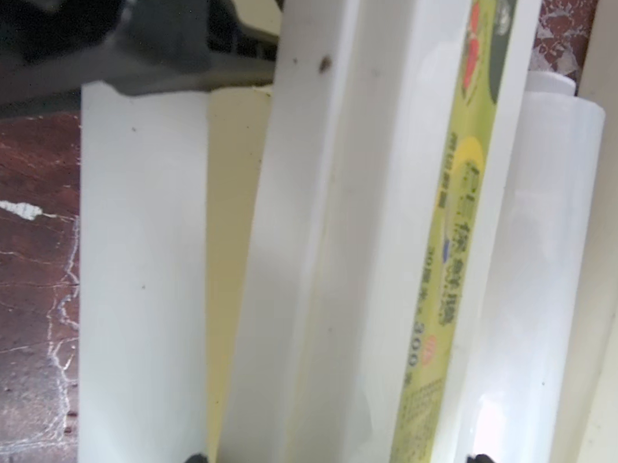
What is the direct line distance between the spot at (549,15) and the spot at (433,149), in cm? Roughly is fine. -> Roughly 22 centimetres.
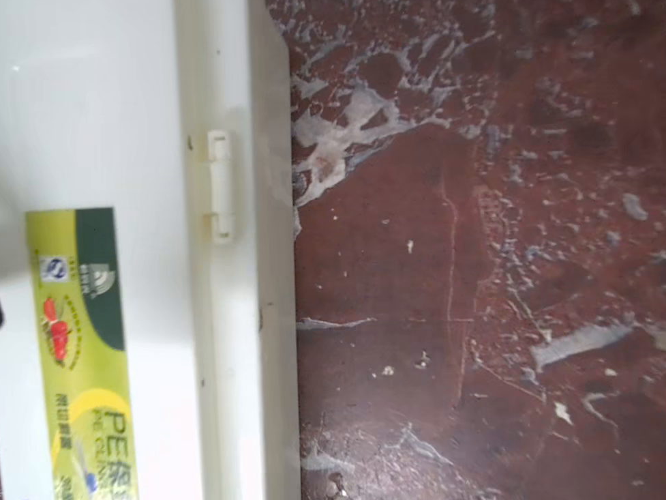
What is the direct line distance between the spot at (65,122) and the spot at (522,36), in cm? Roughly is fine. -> Roughly 16 centimetres.
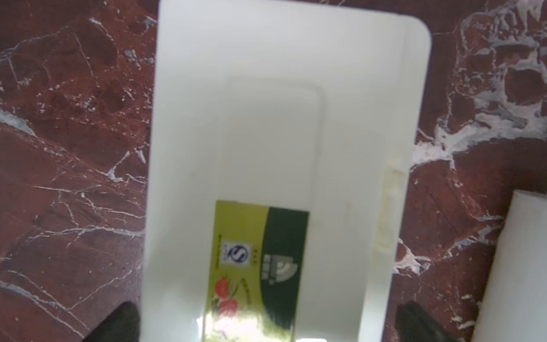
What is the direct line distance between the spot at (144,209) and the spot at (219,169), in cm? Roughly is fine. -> Roughly 12 centimetres.
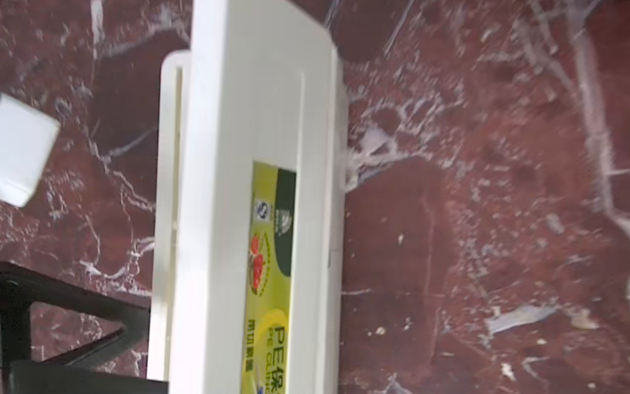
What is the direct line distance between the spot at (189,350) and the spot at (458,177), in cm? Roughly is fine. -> Roughly 20 centimetres.
